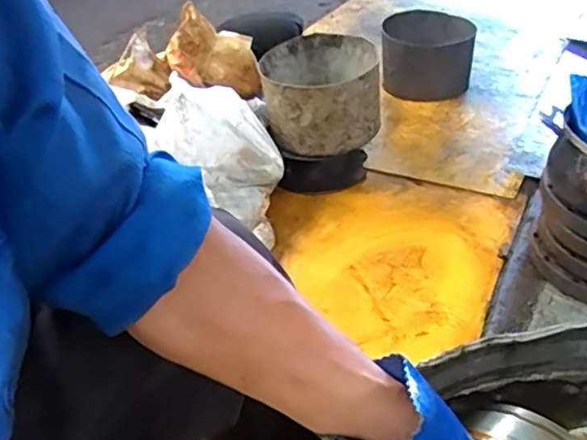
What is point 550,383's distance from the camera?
0.537 meters

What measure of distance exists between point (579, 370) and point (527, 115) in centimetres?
128.6

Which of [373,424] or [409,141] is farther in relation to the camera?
[409,141]

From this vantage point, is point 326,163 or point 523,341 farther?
point 326,163

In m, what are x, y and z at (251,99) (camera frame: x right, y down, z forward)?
(-0.104, -0.303, 1.449)

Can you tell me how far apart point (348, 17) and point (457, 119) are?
918 mm

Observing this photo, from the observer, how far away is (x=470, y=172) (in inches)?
57.75

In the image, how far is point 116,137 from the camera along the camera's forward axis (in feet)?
1.136

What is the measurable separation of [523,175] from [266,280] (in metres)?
1.144

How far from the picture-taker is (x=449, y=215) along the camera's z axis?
1335 millimetres

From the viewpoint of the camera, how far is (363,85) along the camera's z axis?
1309 mm

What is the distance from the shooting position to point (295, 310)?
392mm

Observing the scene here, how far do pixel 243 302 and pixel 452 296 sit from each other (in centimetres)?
81.6

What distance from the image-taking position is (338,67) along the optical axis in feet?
4.793

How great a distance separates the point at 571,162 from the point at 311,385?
0.765 metres

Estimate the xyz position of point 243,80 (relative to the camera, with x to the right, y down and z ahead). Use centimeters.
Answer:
(-12.4, -34.9, 144.4)

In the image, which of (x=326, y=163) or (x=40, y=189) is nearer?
(x=40, y=189)

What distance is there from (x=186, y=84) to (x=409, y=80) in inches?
29.72

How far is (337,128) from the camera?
1.314 metres

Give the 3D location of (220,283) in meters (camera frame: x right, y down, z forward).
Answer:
(-0.048, 0.041, 0.378)

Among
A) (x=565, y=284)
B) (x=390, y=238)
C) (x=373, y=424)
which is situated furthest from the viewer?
(x=390, y=238)

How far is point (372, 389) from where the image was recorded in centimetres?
38.5

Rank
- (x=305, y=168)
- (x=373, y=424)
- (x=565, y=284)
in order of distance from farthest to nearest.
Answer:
(x=305, y=168), (x=565, y=284), (x=373, y=424)
